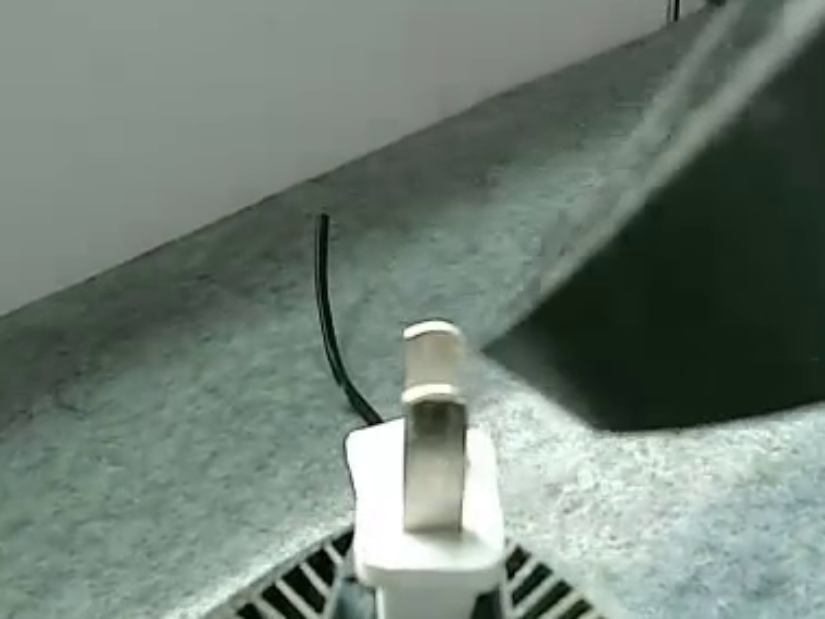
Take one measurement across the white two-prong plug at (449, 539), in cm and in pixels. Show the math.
Physical size ≈ 1.7 cm
Endpoints: (355, 550), (501, 534)
Apparent size = √((501 − 355)² + (550 − 534)²) = 147 px
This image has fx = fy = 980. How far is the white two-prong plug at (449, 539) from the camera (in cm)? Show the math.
Distance = focal length × physical size / apparent size = 980 × 1.7 / 147 = 11.3 cm
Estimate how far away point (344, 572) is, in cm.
12.0
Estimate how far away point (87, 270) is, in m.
0.48
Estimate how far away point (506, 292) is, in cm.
41.5
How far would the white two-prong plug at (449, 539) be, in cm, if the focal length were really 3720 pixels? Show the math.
Distance = focal length × physical size / apparent size = 3720 × 1.7 / 147 = 43.0 cm
